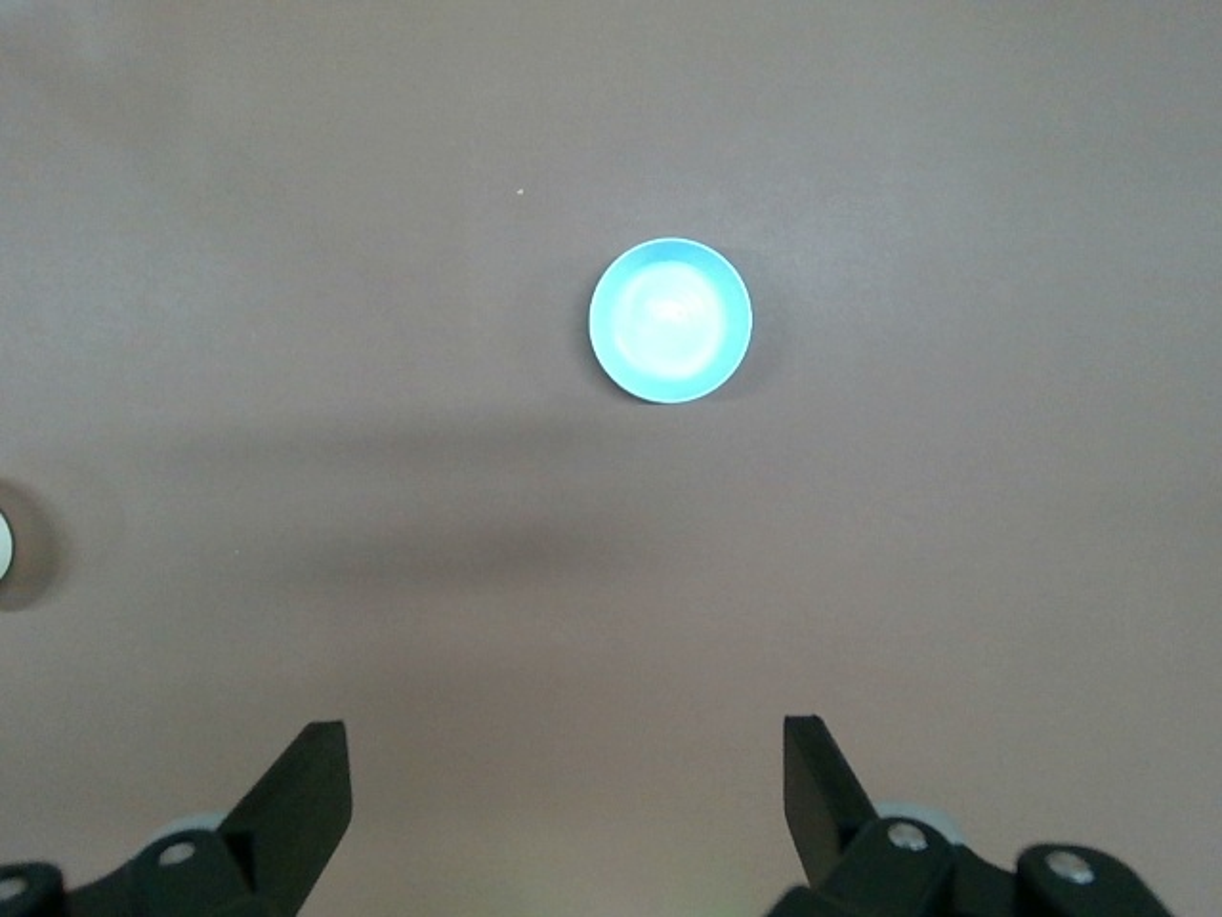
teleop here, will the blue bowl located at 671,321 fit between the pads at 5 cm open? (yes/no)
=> no
